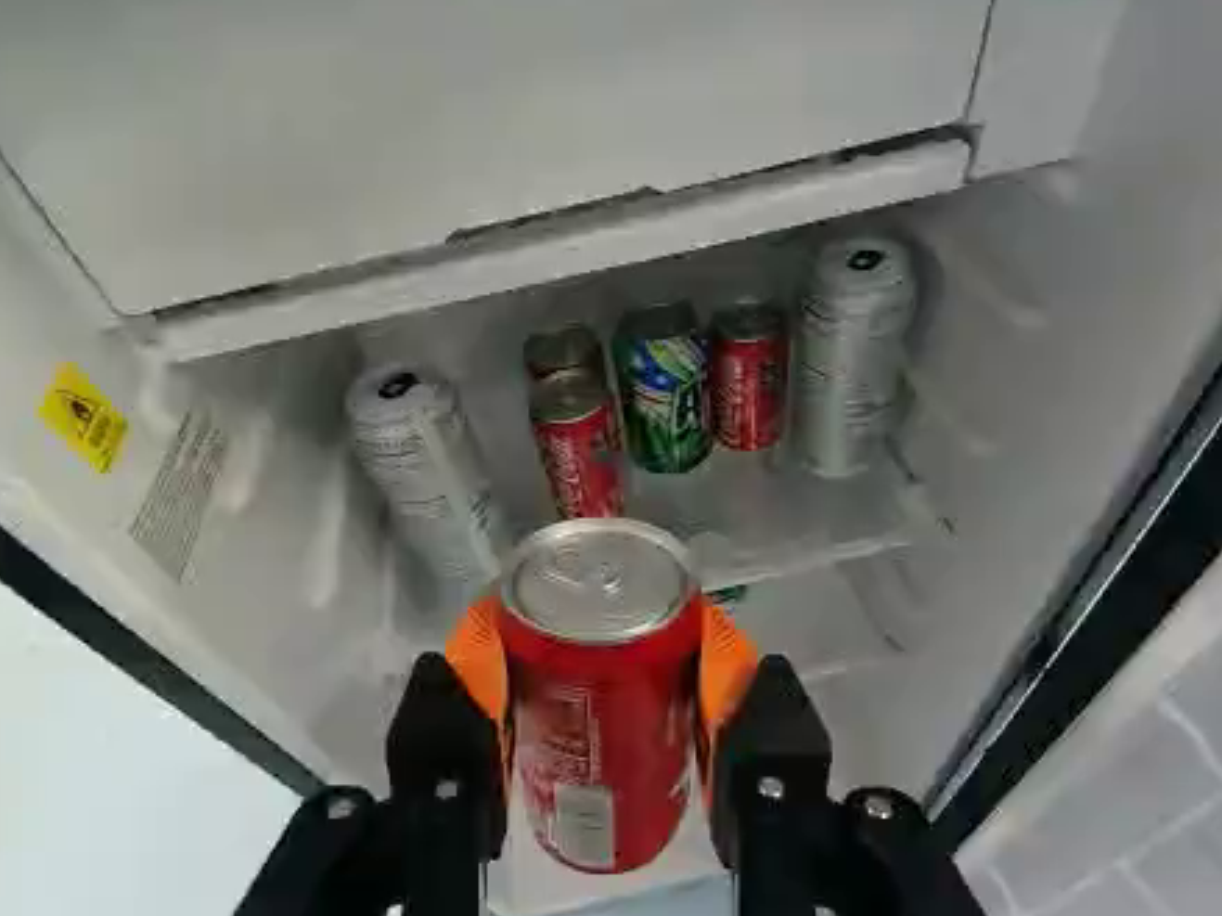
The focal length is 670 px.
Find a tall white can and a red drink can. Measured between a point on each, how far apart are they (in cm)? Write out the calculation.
Tall white can: pixel (861, 299), depth ~ 38.0 cm
Red drink can: pixel (569, 405), depth ~ 44.0 cm
Difference across the image ~ 17.8 cm
Depth difference = 44.0 - 38.0 = 6.0 cm
Distance = sqrt(difference across the image**2 + depth difference**2) = sqrt(17.8**2 + 6.0**2) = 18.8 cm
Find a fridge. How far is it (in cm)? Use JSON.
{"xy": [162, 135], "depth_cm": 19.8}
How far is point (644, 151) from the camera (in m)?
0.238
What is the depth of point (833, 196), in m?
0.269
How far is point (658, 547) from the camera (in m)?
0.186
